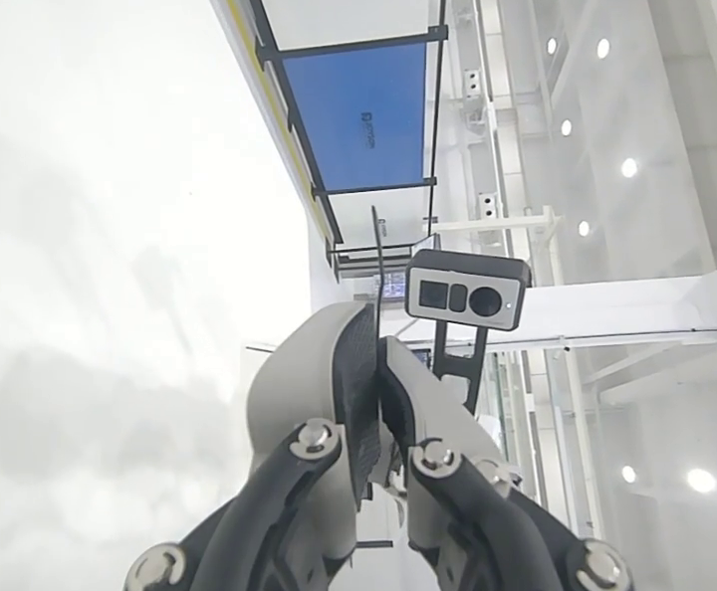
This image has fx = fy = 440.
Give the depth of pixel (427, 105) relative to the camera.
2.15 metres
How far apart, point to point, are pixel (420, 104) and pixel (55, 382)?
2.13 metres
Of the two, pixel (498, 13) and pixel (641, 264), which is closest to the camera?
Pixel (641, 264)
